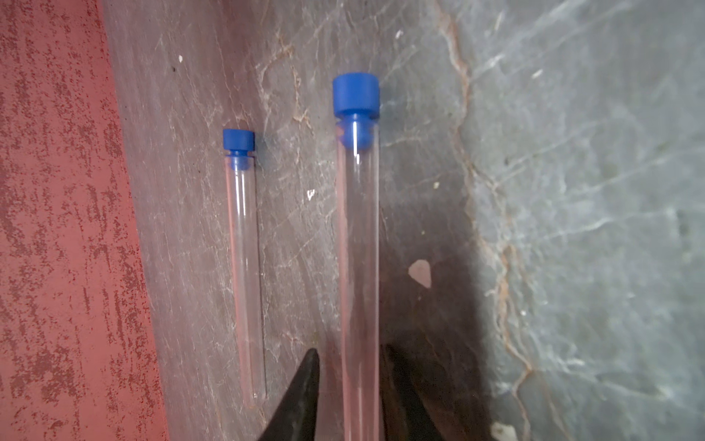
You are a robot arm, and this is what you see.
Prompt: Locate the blue stopper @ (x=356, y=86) in 3D relative to the camera. Output x, y, z in inches, where the axes are x right, y down, z forward.
Response: (0.1, -1.5, 3.1)

Prompt: What translation vector, in inches, points from the camera to the test tube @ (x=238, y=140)? Axes: x right, y down, z forward.
Response: (-2.4, -1.6, 5.4)

